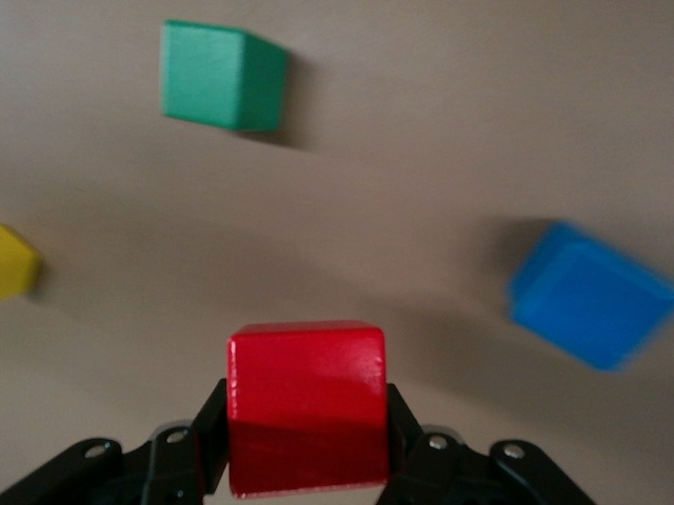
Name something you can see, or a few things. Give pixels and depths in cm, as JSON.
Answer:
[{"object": "blue cube", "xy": [590, 306], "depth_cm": 18.3}, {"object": "red block", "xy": [306, 405], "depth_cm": 13.0}]

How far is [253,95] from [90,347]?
0.295 m

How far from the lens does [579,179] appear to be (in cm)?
21.3

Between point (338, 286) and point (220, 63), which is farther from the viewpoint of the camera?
point (338, 286)

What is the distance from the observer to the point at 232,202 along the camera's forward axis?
285mm

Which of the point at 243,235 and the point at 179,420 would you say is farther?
the point at 179,420

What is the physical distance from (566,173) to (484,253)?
0.060 meters

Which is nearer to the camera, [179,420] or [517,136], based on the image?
[517,136]

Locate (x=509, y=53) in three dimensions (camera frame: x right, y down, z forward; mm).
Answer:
(88, -104, 209)

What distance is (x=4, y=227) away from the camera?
1.201ft

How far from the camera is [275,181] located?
27.0 centimetres

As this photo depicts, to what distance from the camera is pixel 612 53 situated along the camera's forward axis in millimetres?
195

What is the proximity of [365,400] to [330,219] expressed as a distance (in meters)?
0.151

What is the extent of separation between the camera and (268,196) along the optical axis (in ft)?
0.902

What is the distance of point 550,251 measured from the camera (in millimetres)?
201

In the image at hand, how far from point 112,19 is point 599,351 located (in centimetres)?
35.8

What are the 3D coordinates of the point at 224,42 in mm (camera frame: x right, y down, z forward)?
(-58, -108, 206)

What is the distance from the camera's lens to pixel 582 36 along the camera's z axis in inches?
7.76
